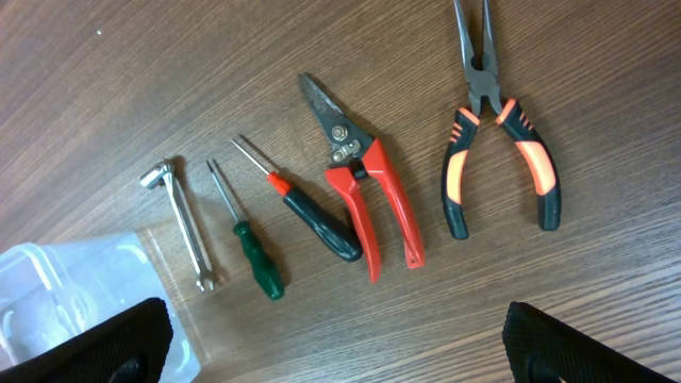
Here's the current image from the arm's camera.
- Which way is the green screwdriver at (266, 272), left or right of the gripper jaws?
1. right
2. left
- 2
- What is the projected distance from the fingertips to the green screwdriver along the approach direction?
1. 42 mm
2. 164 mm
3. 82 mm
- 2
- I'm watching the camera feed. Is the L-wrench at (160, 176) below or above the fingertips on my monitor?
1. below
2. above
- 2
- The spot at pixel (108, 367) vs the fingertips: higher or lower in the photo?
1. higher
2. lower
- 2
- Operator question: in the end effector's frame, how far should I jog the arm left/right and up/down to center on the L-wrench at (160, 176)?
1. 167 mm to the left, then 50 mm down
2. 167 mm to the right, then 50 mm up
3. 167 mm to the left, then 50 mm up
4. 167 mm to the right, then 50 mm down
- 1
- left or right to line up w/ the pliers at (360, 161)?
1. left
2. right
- 2
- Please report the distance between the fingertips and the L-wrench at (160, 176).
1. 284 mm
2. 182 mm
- 1
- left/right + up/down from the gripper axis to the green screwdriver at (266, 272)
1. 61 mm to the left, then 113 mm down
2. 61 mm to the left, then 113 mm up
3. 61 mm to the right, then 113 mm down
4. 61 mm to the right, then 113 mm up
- 1
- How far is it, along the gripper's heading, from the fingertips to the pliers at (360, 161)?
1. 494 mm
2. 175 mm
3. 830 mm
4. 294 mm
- 2
